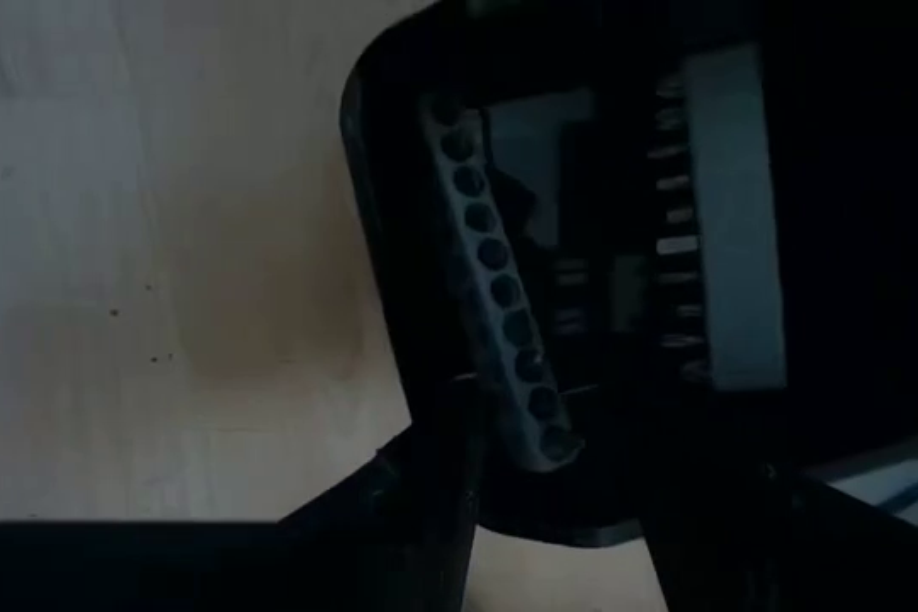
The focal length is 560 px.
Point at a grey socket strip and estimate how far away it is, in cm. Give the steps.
Location: (544, 444)
Edges: (434, 98), (549, 469)
Size in pixels = sqrt((549 - 434)^2 + (469 - 98)^2) = 388 px
Actual size ≈ 7.6 cm
Depth = focal length * actual size / size in pixels = 560 * 7.6 / 388 = 11.0 cm
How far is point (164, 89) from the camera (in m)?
0.123
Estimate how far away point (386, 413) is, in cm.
15.6
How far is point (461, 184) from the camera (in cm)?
11.1
